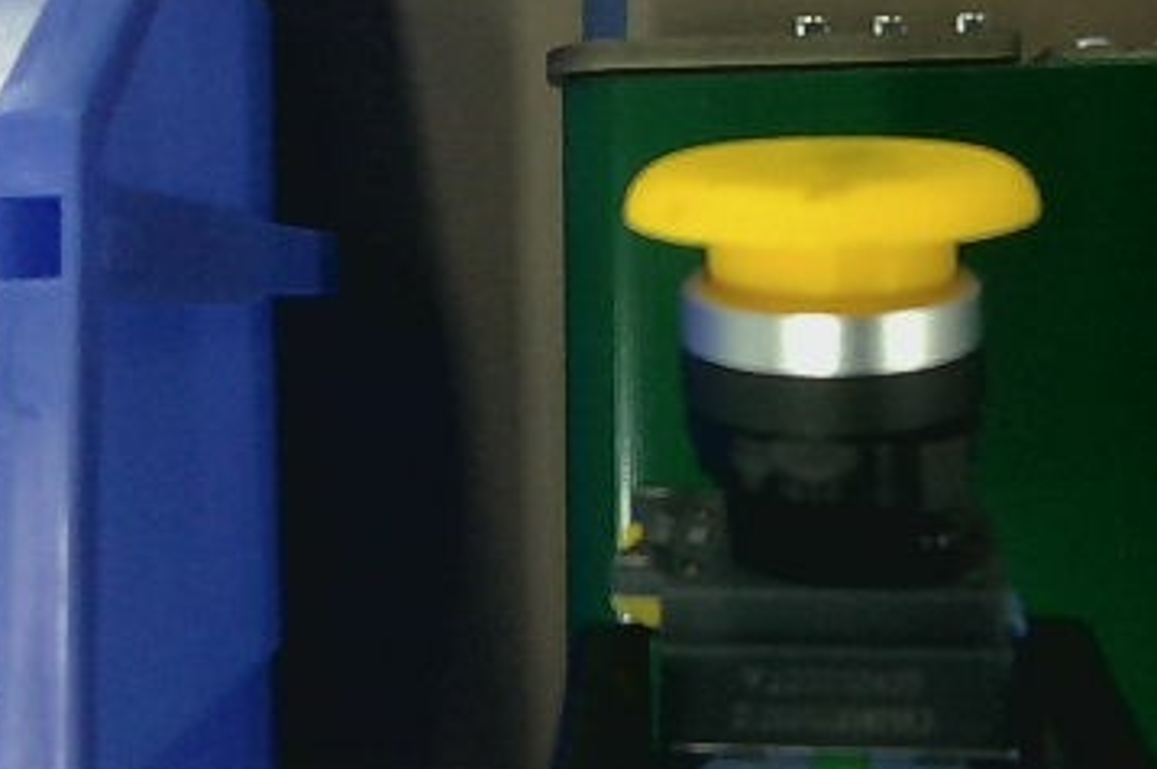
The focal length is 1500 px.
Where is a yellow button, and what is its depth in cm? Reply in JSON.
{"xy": [806, 221], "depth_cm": 14.1}
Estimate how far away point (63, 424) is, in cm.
18.2
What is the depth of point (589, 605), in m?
0.25
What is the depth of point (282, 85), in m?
0.32
